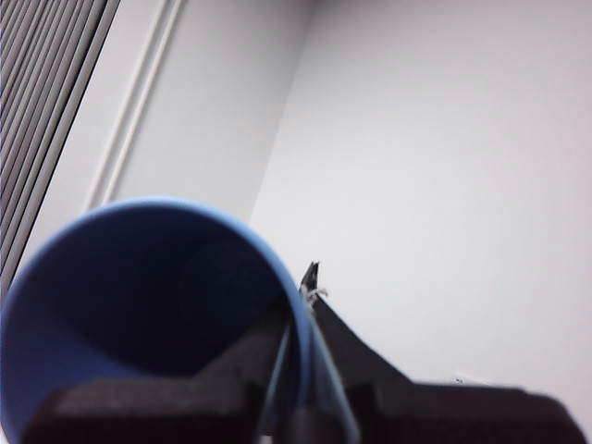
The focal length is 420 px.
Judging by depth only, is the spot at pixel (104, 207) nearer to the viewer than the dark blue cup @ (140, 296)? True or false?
true
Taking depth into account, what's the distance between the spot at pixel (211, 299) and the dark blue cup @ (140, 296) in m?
0.032
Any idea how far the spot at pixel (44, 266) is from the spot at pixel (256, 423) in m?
0.088
